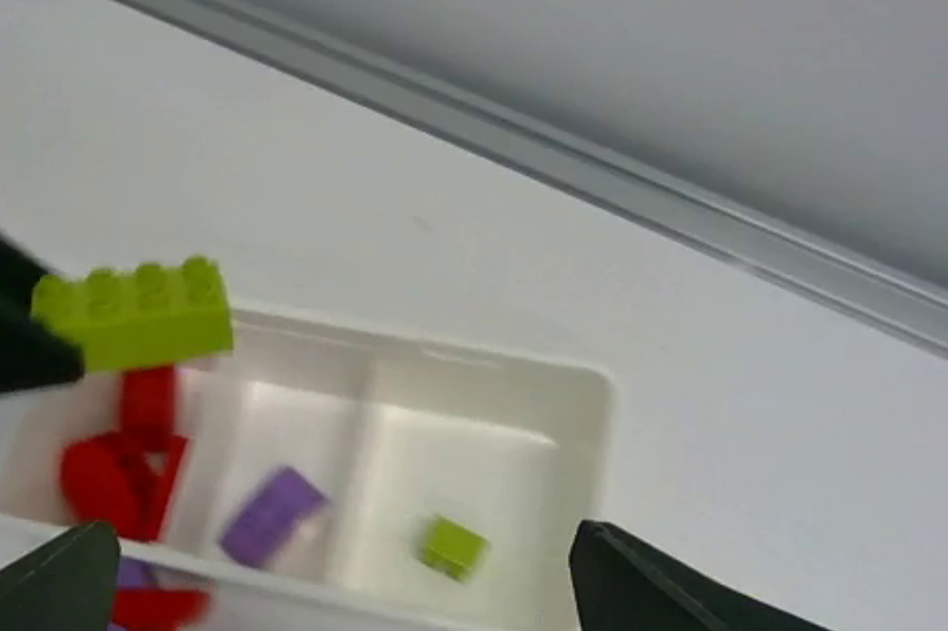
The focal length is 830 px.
Compared with the green lego near (158, 315), is the purple lego near (284, 502) closer to the camera or farther from it?
farther
In the frame, are the jaws right or left of the purple lego near (284, 502)?
right
To line up sideways with the green lego near (158, 315), should the gripper move to the left or to the right?
left
quick one: in the image, would the purple lego near (284, 502) go down or up to get to the green lego near (158, 315)?
up
